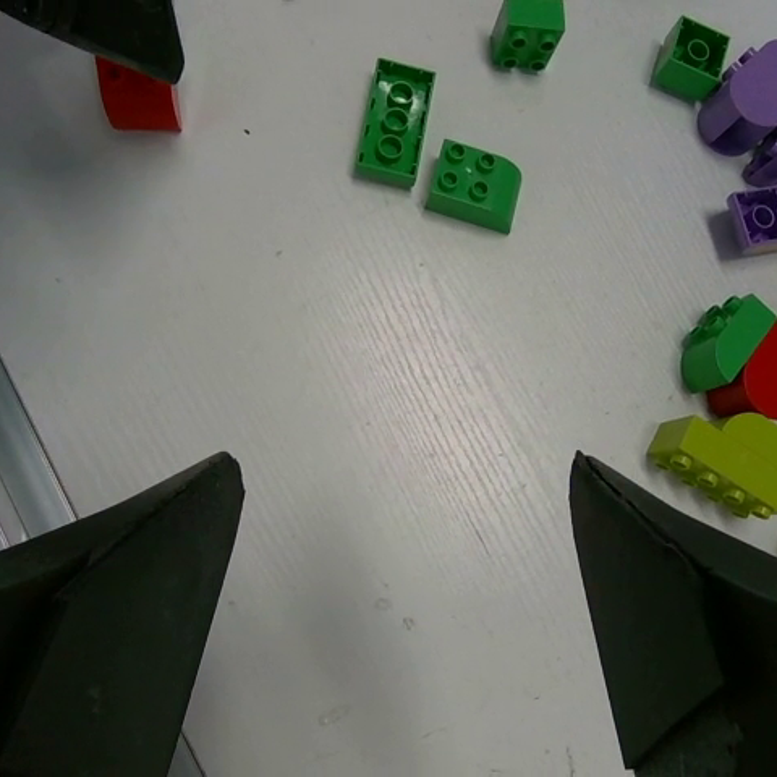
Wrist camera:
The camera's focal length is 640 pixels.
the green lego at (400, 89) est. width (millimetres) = 30
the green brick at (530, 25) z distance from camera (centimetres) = 32.8
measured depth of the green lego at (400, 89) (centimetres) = 33.5
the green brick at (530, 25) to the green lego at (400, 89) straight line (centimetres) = 7.5
